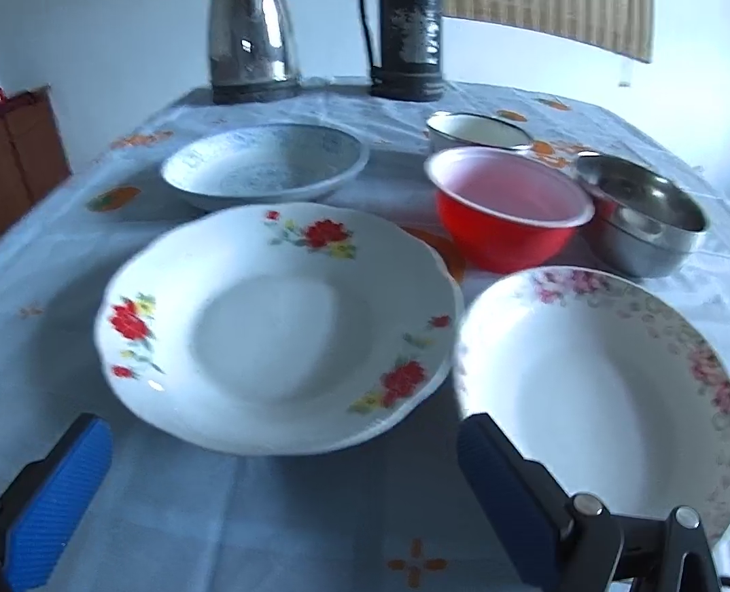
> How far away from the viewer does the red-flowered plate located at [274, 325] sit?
Roughly 0.215 meters.
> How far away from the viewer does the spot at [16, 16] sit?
Roughly 1.320 meters.
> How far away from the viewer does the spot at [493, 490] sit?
Roughly 0.087 meters.
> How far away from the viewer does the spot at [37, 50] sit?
Roughly 1.491 meters.
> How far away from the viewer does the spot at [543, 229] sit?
Roughly 0.219 meters.
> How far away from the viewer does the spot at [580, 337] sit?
Roughly 0.218 meters.
